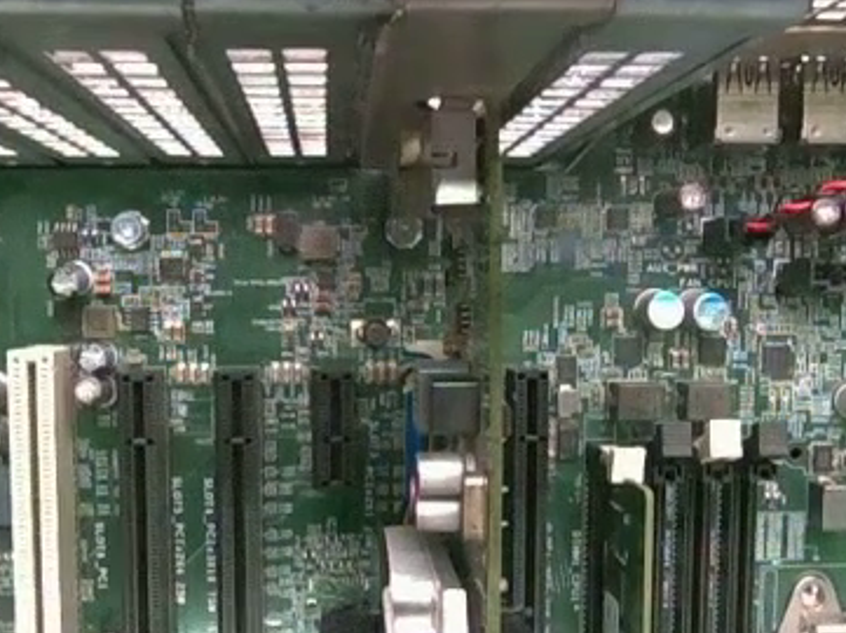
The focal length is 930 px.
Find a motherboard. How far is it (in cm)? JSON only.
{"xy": [258, 275], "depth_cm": 19.9}
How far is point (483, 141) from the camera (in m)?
0.128
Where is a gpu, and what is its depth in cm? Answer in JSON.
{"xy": [472, 488], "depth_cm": 13.6}
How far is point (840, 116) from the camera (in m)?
0.186
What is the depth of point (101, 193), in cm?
19.7
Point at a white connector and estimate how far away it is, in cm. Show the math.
Pixel: (48, 542)
Opposite edges: (12, 554), (75, 553)
Apparent size = √((75 - 12)² + (554 - 553)²) = 63 px
Real size ≈ 1.3 cm
Distance = focal length · real size / apparent size = 930 · 1.3 / 63 = 19.2 cm
